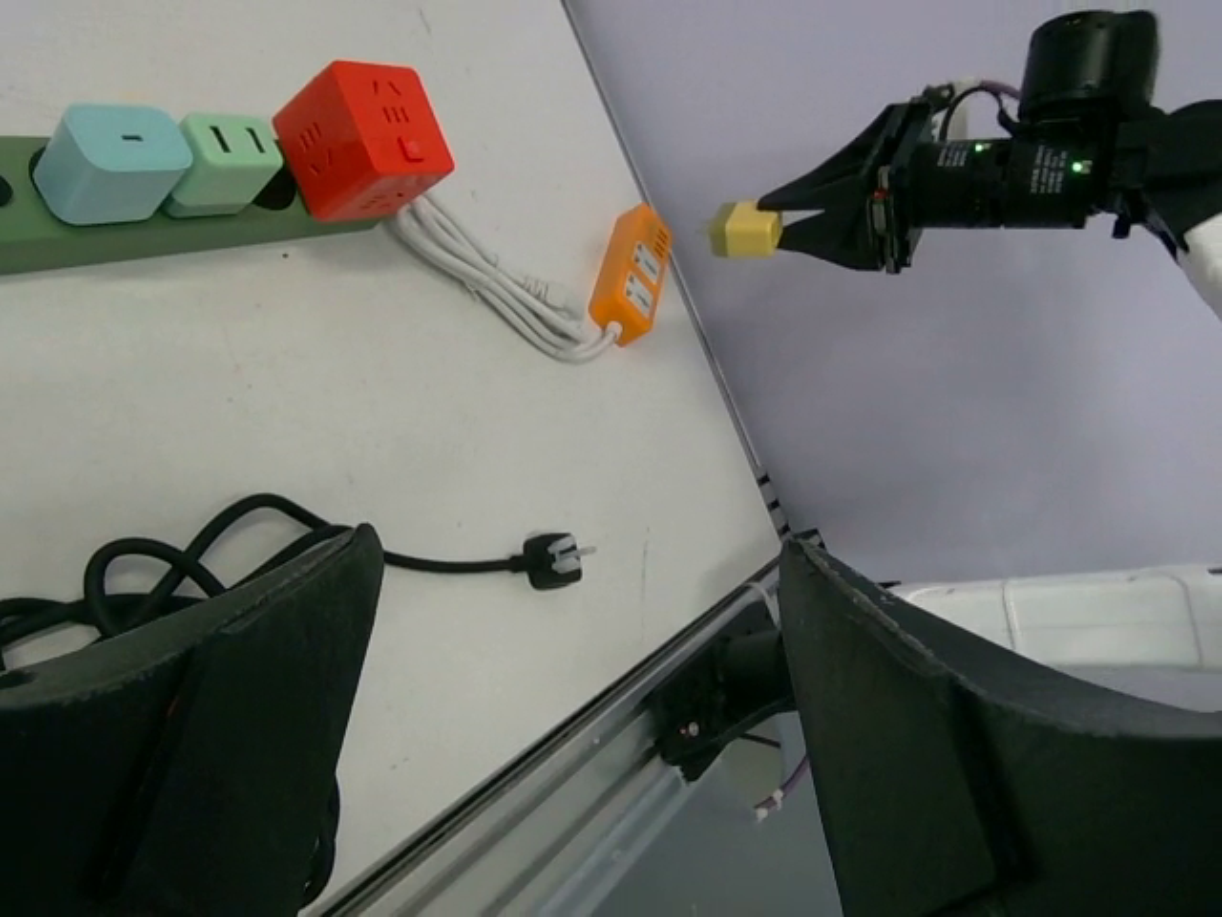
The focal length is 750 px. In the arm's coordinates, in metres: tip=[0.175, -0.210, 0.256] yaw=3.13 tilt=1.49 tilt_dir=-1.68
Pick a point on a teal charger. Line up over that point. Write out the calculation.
Teal charger: at (111, 161)
Spot straight below the gripper: (115, 726)
Gap right in the image ≈ -0.090 m
Gap up in the image ≈ 0.182 m
Image right, in the arm's axes = (cos(yaw), sin(yaw)) = (cos(3.13), sin(3.13)) = (-1.000, 0.012)
Image up, in the arm's axes = (-sin(yaw), cos(yaw)) = (-0.012, -1.000)
Move = gap right × image right + gap up × image up = -0.090 × (-1.000, 0.012) + 0.182 × (-0.012, -1.000) = (0.088, -0.183) m
Goal = tip + move = (0.175, -0.210) + (0.088, -0.183) = (0.263, -0.393) m
Distance to move = √(0.088² + (-0.183)²) = 0.203 m
Already lined up (within 0.02 m)? 0.203 ≥ 0.02, so no
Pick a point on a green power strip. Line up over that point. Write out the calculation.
Green power strip: at (35, 243)
Spot straight below the gripper: (115, 726)
Gap right in the image ≈ -0.097 m
Gap up in the image ≈ 0.169 m
Image right, in the arm's axes = (cos(yaw), sin(yaw)) = (cos(3.13), sin(3.13)) = (-1.000, 0.012)
Image up, in the arm's axes = (-sin(yaw), cos(yaw)) = (-0.012, -1.000)
Move = gap right × image right + gap up × image up = -0.097 × (-1.000, 0.012) + 0.169 × (-0.012, -1.000) = (0.095, -0.170) m
Goal = tip + move = (0.175, -0.210) + (0.095, -0.170) = (0.270, -0.380) m
Distance to move = √(0.095² + (-0.170)²) = 0.195 m
Already lined up (within 0.02 m)? 0.195 ≥ 0.02, so no
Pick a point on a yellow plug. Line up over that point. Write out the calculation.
Yellow plug: at (745, 230)
Spot straight below the gripper: (115, 726)
Gap right in the image ≈ 0.233 m
Gap up in the image ≈ 0.357 m
Image right, in the arm's axes = (cos(yaw), sin(yaw)) = (cos(3.13), sin(3.13)) = (-1.000, 0.012)
Image up, in the arm's axes = (-sin(yaw), cos(yaw)) = (-0.012, -1.000)
Move = gap right × image right + gap up × image up = 0.233 × (-1.000, 0.012) + 0.357 × (-0.012, -1.000) = (-0.237, -0.354) m
Goal = tip + move = (0.175, -0.210) + (-0.237, -0.354) = (-0.062, -0.564) m
Distance to move = √((-0.237)² + (-0.354)²) = 0.426 m
Already lined up (within 0.02 m)? 0.426 ≥ 0.02, so no
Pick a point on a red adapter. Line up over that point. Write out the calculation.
Red adapter: at (363, 142)
Spot straight below the gripper: (115, 726)
Gap right in the image ≈ -0.009 m, after correcting for the viewing angle (in raw pixels, the point is right of the landing spot)
Gap up in the image ≈ 0.264 m
Image right, in the arm's axes = (cos(yaw), sin(yaw)) = (cos(3.13), sin(3.13)) = (-1.000, 0.012)
Image up, in the arm's axes = (-sin(yaw), cos(yaw)) = (-0.012, -1.000)
Move = gap right × image right + gap up × image up = -0.009 × (-1.000, 0.012) + 0.264 × (-0.012, -1.000) = (0.006, -0.264) m
Goal = tip + move = (0.175, -0.210) + (0.006, -0.264) = (0.181, -0.474) m
Distance to move = √(0.006² + (-0.264)²) = 0.264 m
Already lined up (within 0.02 m)? 0.264 ≥ 0.02, so no
